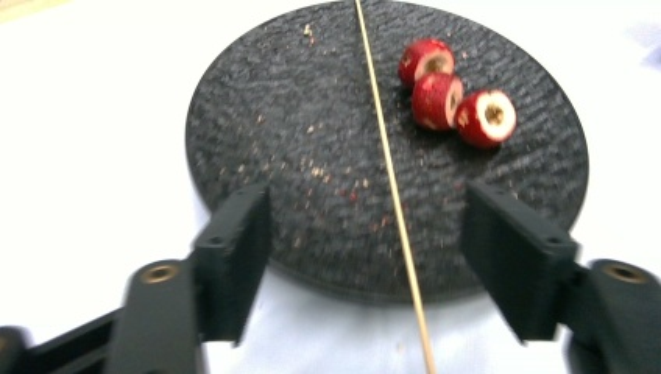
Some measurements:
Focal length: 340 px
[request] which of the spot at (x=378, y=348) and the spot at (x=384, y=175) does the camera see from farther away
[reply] the spot at (x=384, y=175)
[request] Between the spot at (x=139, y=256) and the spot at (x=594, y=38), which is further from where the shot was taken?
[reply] the spot at (x=594, y=38)
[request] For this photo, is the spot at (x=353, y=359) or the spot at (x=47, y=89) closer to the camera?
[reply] the spot at (x=353, y=359)
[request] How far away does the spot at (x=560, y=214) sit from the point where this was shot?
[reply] about 15.2 centimetres
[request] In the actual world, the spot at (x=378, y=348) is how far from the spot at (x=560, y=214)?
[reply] about 10.1 centimetres
